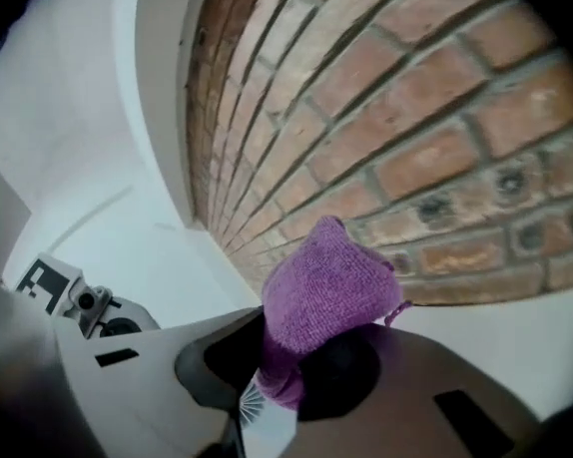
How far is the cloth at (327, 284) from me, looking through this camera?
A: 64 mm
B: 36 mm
A
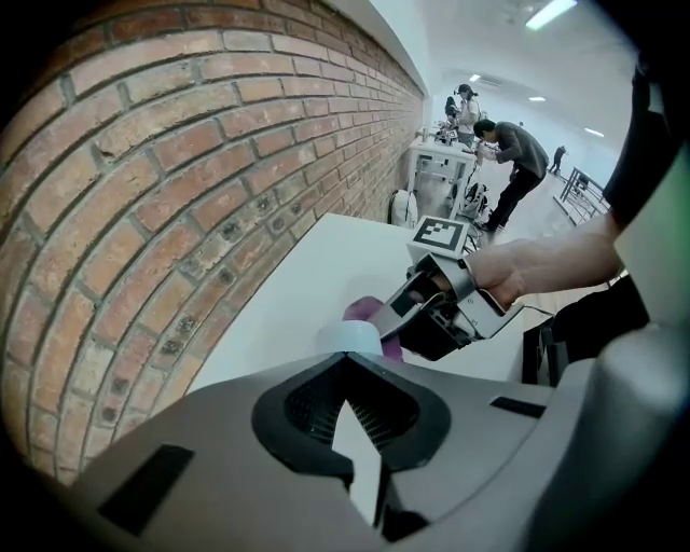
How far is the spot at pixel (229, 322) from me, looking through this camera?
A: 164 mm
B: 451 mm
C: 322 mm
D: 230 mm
C
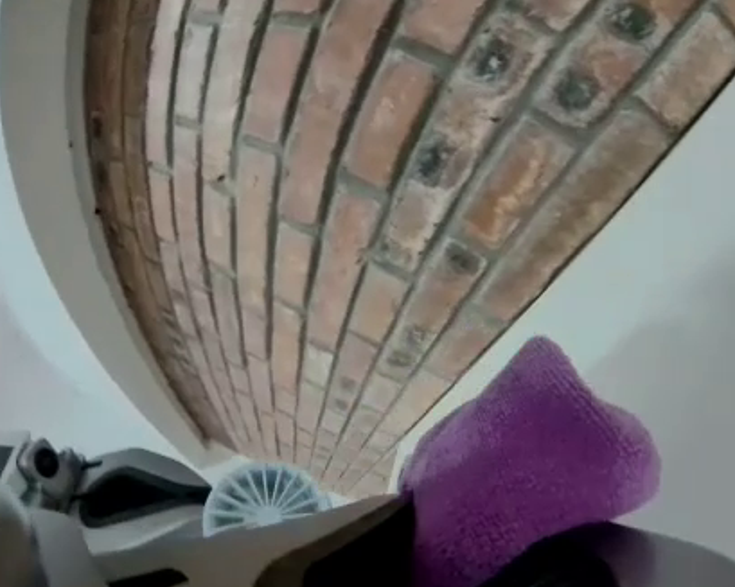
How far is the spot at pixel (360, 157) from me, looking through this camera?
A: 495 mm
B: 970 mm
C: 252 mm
C
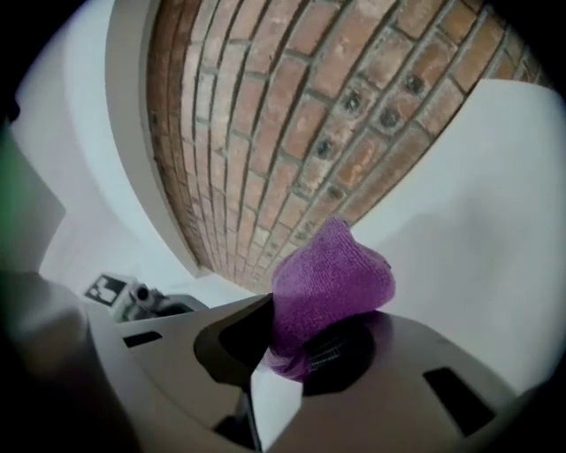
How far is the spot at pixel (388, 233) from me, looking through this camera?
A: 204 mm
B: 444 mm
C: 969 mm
A
